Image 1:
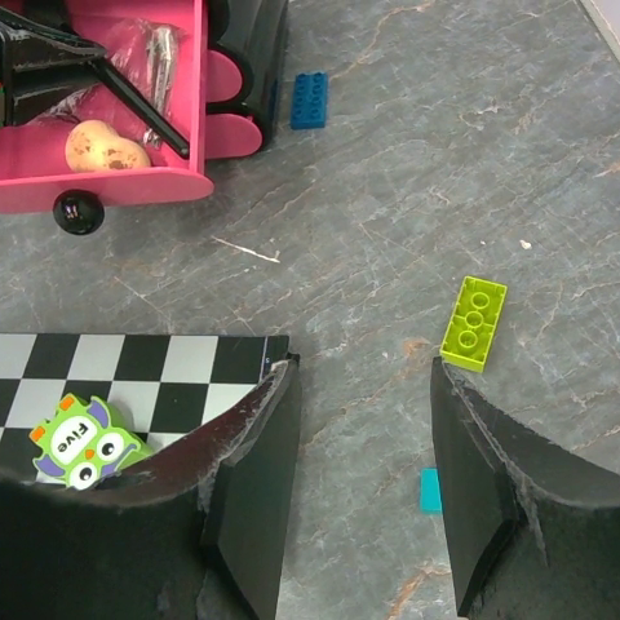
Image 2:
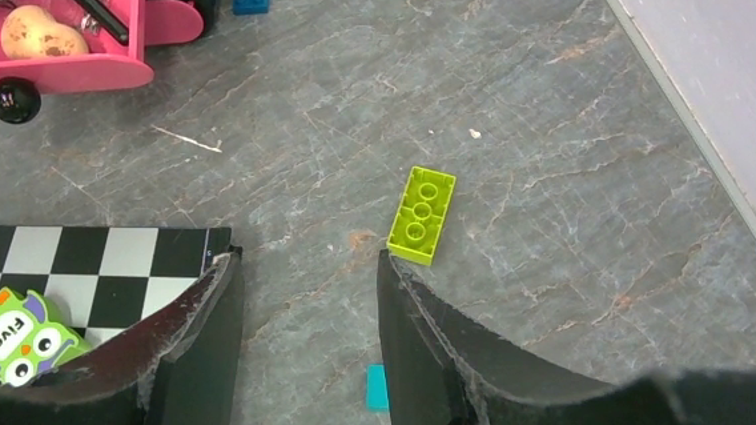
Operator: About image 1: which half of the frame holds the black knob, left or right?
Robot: left
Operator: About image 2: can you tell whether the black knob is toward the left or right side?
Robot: left
